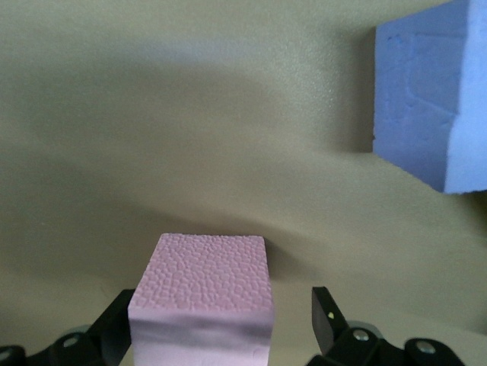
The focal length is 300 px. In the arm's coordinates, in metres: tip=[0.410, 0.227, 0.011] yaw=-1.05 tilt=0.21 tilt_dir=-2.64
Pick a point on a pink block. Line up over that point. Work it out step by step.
Pink block: at (202, 298)
Where the gripper would land: (225, 291)
Error right in the picture ≈ -0.008 m
Error up in the picture ≈ 0.025 m (measured parallel to the ground, though from here the point appears below the landing spot)
Picture right, in the arm's axes = (cos(yaw), sin(yaw)) = (cos(-1.05), sin(-1.05)) = (0.498, -0.867)
Picture up, in the arm's axes = (-sin(yaw), cos(yaw)) = (0.867, 0.498)
Move = error right × picture right + error up × picture up = -0.008 × (0.498, -0.867) + 0.025 × (0.867, 0.498) = (0.018, 0.019) m
Target = tip + move = (0.410, 0.227) + (0.018, 0.019) = (0.428, 0.246) m
Distance to move = √(0.018² + 0.019²) = 0.026 m
Lined up before the move (within 0.02 m)? 0.026 ≥ 0.02, so no
